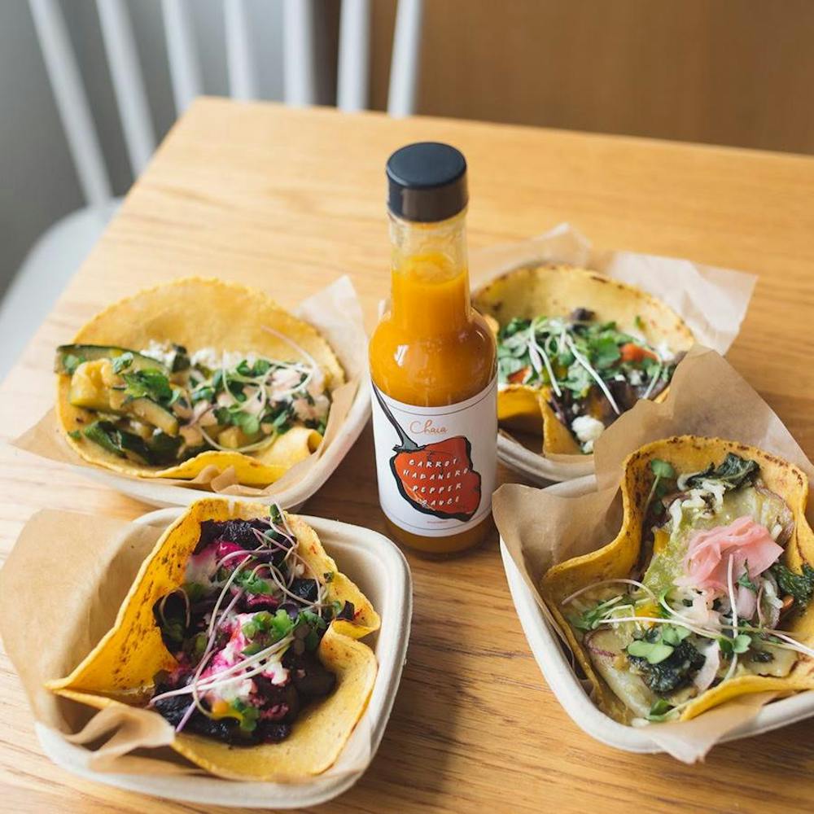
Report the depth value at the zucchini slice seen at (101,352). Use cm.
69.7 centimeters.
What depth does the camera see the spot at (735,557) at? Use cm.
60.2 centimeters.
Estimate depth: the hot sauce bottle seen at (431,363). Use cm.
58.3 centimeters.
What's the range from the camera to the yellow tortilla seen at (149,657)? Use cm.
57.6 centimeters.
Find the depth of the spot at (406,466). Use cm.
60.4 centimeters.
In this image, is the pink pickled onion over 100 centimeters away from the camera? Answer yes or no.
No.
What's the depth to the spot at (248,678)? Use cm.
56.7 centimeters.
Find the depth of the spot at (446,413). Use cm.
58.6 centimeters.
